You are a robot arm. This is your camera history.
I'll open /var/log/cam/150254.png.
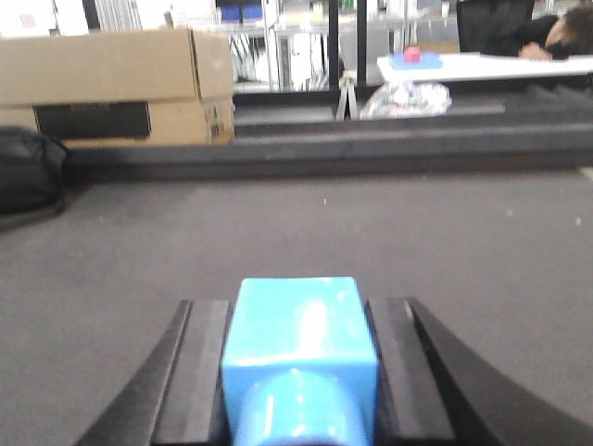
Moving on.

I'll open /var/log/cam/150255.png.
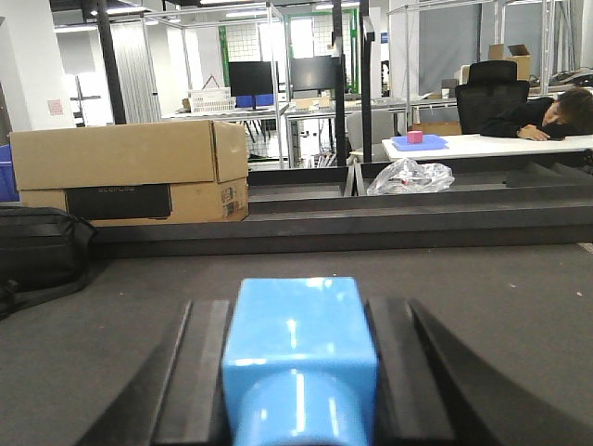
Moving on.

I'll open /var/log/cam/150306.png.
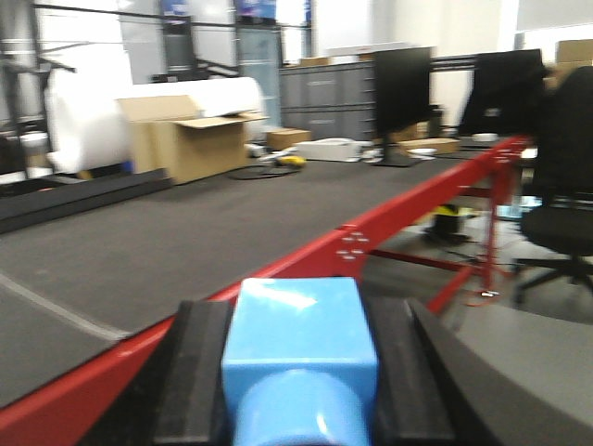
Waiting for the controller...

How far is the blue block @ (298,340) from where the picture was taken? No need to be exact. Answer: 0.09 m
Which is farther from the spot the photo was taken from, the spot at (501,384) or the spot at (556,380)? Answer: the spot at (556,380)
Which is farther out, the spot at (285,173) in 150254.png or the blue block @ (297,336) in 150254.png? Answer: the spot at (285,173) in 150254.png
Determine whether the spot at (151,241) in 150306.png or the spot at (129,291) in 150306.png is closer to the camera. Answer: the spot at (129,291) in 150306.png
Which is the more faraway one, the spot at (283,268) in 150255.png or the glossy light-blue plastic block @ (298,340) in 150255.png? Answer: the spot at (283,268) in 150255.png
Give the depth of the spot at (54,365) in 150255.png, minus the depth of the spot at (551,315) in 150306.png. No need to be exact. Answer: -2.36 m
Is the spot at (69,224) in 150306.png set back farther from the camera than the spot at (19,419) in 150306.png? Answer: yes
